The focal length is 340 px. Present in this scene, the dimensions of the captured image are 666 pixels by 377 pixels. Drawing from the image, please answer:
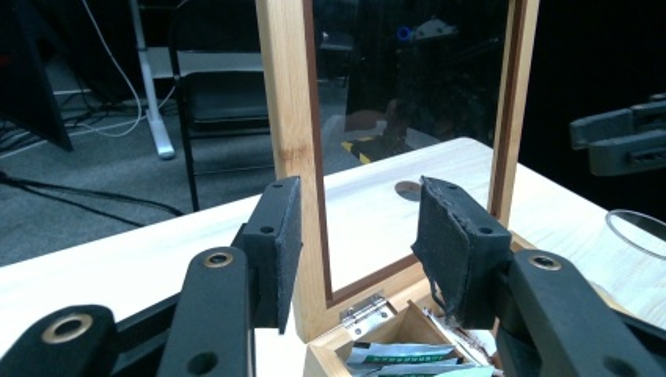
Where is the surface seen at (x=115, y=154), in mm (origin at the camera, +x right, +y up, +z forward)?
(-1004, 156, 1563)

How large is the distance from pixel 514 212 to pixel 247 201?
0.367 meters

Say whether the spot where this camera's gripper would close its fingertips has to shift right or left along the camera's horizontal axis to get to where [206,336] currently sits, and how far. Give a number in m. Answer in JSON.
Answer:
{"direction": "left", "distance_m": 0.029}

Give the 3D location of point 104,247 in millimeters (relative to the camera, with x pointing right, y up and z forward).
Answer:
(-232, -60, 343)

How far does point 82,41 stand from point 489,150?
2032 millimetres

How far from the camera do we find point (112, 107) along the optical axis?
1.884 meters

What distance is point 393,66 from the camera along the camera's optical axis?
0.646ft

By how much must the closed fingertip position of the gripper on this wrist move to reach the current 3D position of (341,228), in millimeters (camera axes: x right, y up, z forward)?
(-4, -18, 101)

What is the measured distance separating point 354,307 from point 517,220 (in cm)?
33.6

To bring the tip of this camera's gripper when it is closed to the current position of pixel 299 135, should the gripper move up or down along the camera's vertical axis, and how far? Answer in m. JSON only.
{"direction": "up", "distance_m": 0.033}

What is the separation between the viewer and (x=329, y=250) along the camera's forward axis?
20.3 cm

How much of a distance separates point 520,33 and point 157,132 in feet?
5.659

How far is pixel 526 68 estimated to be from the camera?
0.273 meters

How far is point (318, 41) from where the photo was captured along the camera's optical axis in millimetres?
162

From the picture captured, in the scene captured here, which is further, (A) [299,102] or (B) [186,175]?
(B) [186,175]

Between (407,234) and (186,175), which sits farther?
(186,175)

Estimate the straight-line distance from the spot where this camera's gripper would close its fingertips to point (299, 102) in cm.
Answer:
7.4

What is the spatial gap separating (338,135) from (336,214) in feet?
0.160

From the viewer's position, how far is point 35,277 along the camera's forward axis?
306 mm

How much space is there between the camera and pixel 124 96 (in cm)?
189.3

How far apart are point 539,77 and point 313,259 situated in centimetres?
108.9

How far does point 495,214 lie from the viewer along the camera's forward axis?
313 mm

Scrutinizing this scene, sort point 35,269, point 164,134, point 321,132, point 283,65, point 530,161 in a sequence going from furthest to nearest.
point 164,134 > point 530,161 > point 35,269 > point 321,132 > point 283,65

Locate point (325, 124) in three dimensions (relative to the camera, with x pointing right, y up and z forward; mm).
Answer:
(-4, 34, 181)

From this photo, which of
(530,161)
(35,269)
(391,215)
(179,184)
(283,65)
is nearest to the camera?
(283,65)

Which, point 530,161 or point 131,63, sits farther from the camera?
point 131,63

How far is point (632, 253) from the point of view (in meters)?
0.303
